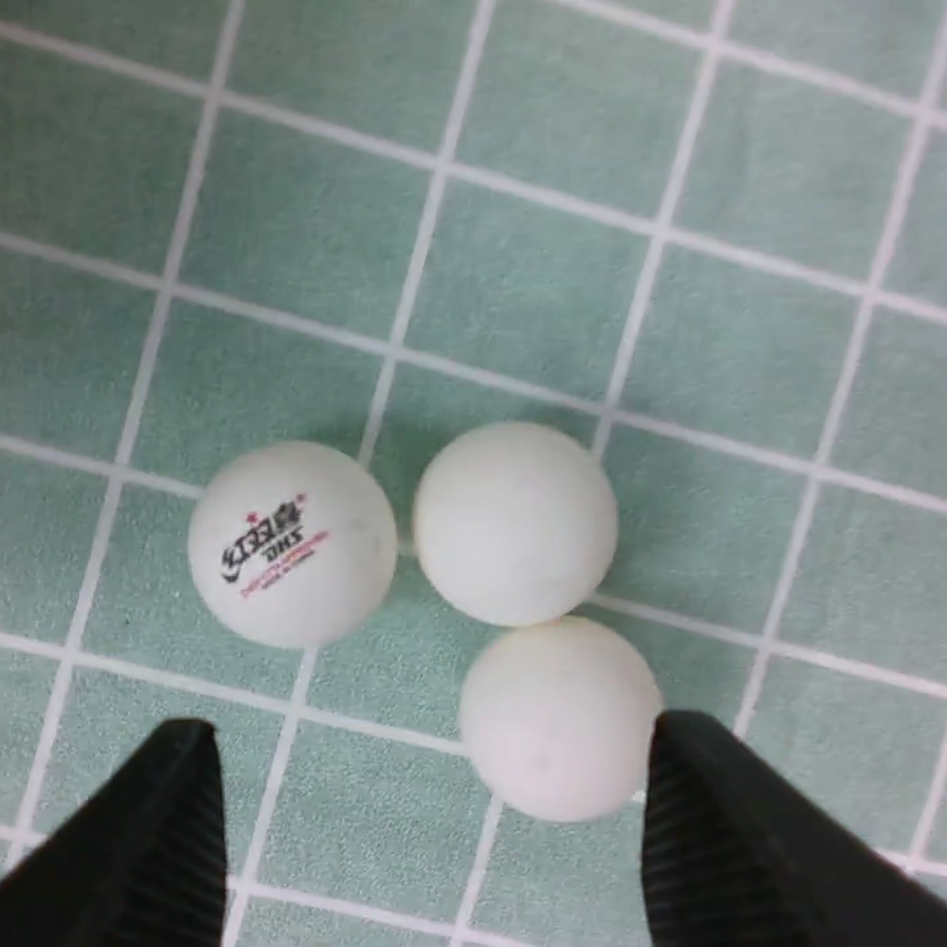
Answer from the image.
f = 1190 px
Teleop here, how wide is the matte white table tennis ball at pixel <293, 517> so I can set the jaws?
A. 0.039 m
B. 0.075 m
A.

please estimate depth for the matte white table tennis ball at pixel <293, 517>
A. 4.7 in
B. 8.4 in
B.

